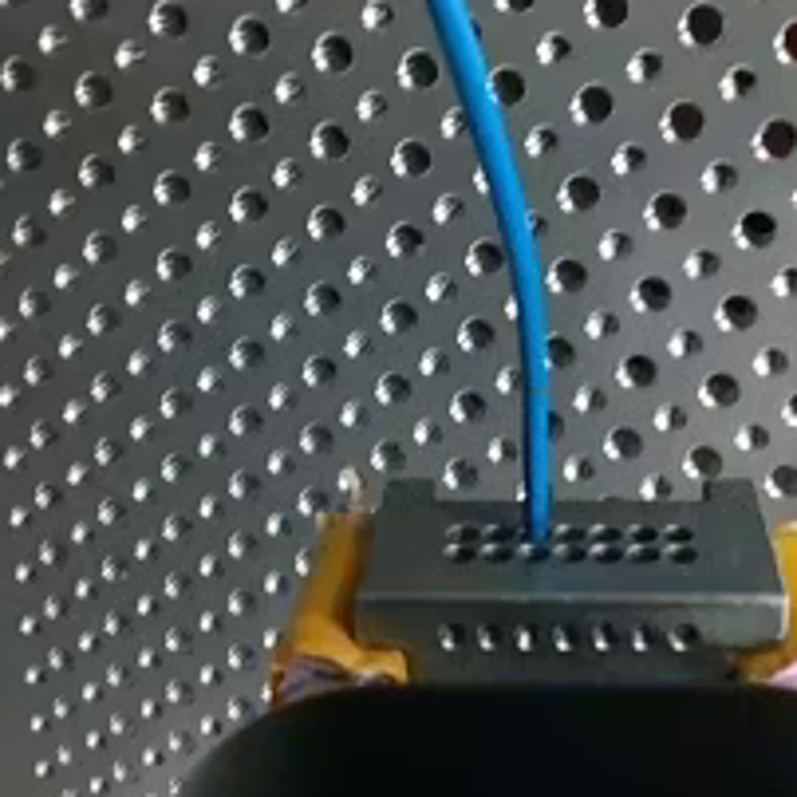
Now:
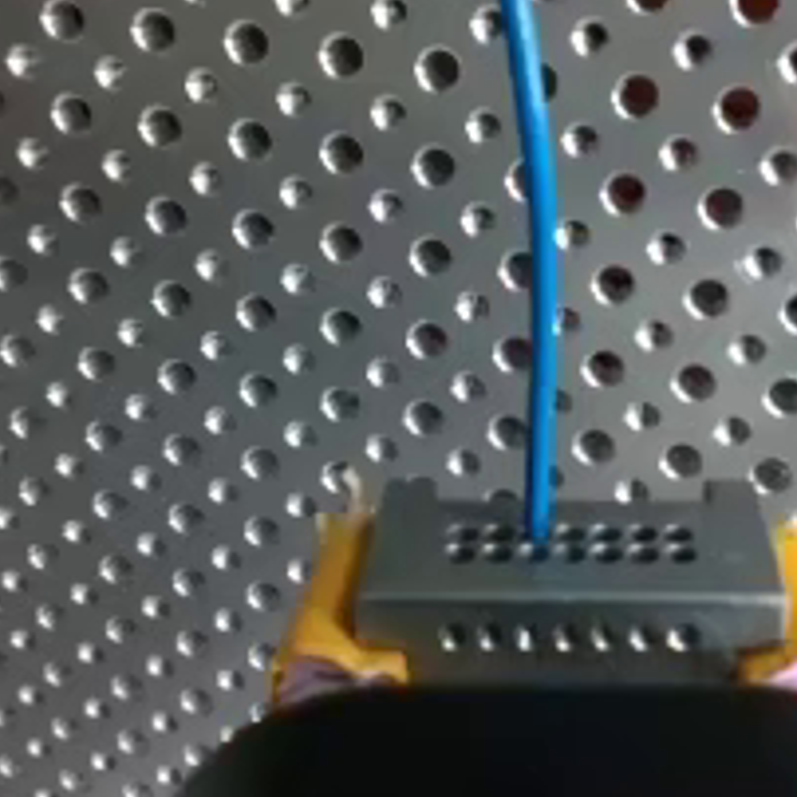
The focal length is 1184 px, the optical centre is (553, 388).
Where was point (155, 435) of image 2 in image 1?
[268, 425]
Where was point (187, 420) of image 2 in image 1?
[297, 413]
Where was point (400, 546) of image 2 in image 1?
on the gripper
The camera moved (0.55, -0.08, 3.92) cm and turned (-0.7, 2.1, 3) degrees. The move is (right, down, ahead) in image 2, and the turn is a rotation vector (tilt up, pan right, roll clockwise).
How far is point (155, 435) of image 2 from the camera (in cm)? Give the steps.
In image 1: (268, 425)
Lens distortion: small
With the camera's turn undone = (268, 425) rotated by (0.7, -2.1, -3) degrees = (224, 427)
Shift in x = 224 - 155 = 69 px
Pixels from centre = 224 - 553 = -329 px
Depth = (focal length * move right - pixels from centre * move ahead) / shift = (1184 * 0.55 - (-329) * 3.92) / 69 = (651.2 - (-1289.68)) / 69 = 1940.88 / 69 = 28.1 cm
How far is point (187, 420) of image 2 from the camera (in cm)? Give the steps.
In image 1: (297, 413)
Lens distortion: small
With the camera's turn undone = (297, 413) rotated by (0.7, -2.1, -3) degrees = (253, 413)
Shift in x = 253 - 187 = 66 px
Pixels from centre = 253 - 553 = -300 px
Depth = (focal length * move right - pixels from centre * move ahead) / shift = (1184 * 0.55 - (-300) * 3.92) / 66 = (651.2 - (-1176)) / 66 = 1827.2 / 66 = 27.7 cm
